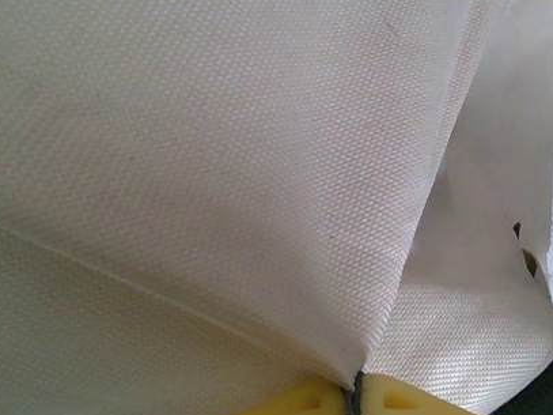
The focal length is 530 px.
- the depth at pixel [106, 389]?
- Its depth is about 89 millimeters.
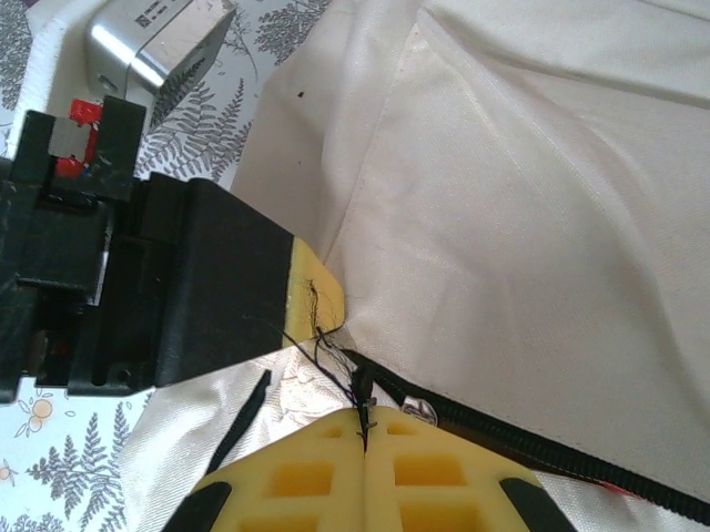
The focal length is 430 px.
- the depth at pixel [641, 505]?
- Its depth is about 162 millimeters.
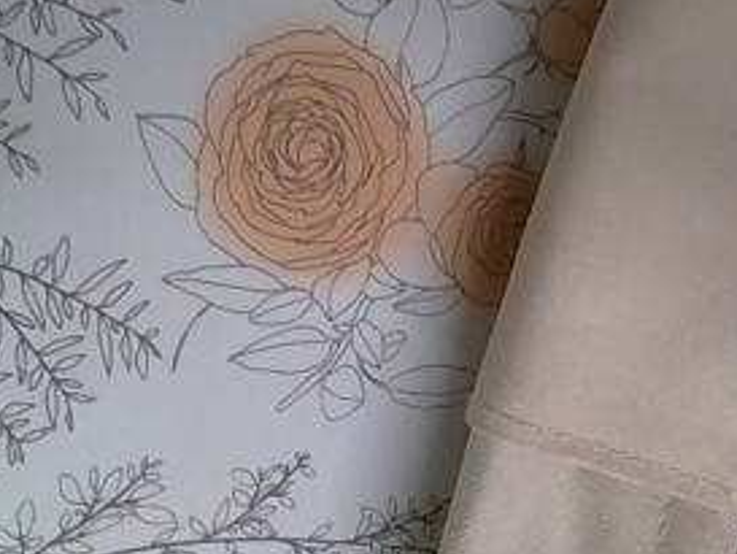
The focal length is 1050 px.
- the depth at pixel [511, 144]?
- Its depth is about 192 millimeters.
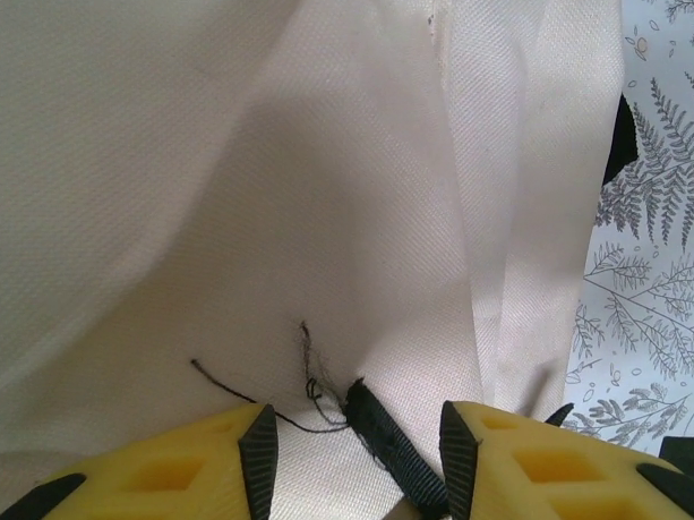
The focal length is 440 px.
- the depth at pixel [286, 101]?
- Its depth is about 89 millimeters.
